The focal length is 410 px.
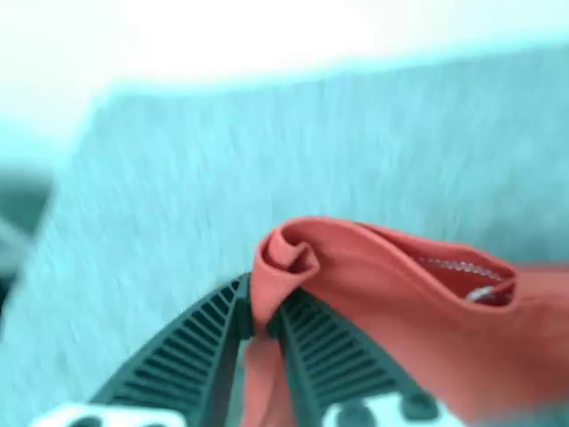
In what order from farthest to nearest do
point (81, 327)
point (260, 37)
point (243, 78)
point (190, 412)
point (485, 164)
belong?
1. point (243, 78)
2. point (260, 37)
3. point (81, 327)
4. point (485, 164)
5. point (190, 412)

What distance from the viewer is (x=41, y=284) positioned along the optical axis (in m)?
0.499

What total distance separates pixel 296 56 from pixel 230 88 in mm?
106

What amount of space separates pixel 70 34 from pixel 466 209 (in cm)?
52.4

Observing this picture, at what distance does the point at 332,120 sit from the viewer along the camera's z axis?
499 mm

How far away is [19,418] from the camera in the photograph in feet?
1.376

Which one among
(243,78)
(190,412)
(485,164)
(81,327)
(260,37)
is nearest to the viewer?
(190,412)

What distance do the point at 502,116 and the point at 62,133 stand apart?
0.673 m

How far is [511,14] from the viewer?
0.448 meters

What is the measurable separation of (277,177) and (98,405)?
0.410m

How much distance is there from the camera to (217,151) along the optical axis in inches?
20.73

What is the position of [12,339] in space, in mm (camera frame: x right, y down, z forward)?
(-312, 144, 472)

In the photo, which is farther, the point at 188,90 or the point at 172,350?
the point at 188,90

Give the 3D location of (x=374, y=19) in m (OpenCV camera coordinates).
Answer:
(0.104, -0.223, 0.474)

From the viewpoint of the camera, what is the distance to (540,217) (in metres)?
0.375

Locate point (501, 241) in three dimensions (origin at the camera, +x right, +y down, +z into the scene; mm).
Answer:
(196, 26, 374)

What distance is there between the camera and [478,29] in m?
0.467

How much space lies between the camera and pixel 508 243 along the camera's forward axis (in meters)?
0.371

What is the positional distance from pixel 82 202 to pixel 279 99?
0.294 m

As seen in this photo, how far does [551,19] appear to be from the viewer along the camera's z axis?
44.4 cm

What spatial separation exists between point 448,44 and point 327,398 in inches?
19.83

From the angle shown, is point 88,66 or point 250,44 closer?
point 250,44

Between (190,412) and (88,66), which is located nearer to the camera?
(190,412)
